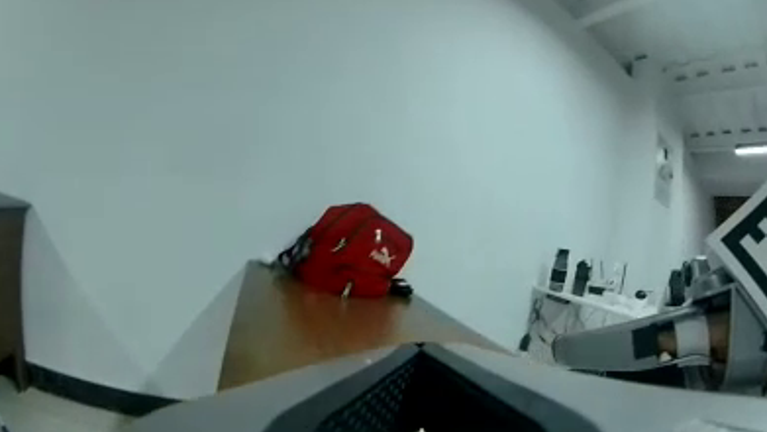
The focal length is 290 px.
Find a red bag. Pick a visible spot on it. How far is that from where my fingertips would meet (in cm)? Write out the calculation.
Where the fingertips would meet: at (428, 341), depth ~ 11.0 cm
Red bag: at (352, 252), depth ~ 90.5 cm
Ahead = object depth - fingertip depth = 90.5 - 11.0 = 79.5 cm
Right of the fingertips ~ -18.1 cm
Down from the fingertips ~ 9.2 cm
Total distance = sqrt(ahead**2 + right**2 + down**2) = sqrt(79.5**2 + (-18.1)**2 + 9.2**2) = 82.1 cm
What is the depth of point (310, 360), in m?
0.438
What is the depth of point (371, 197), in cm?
117.5
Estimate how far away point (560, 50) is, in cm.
170.9
